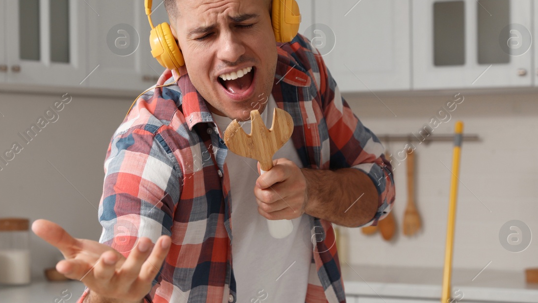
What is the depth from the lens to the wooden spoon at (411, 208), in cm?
305.1
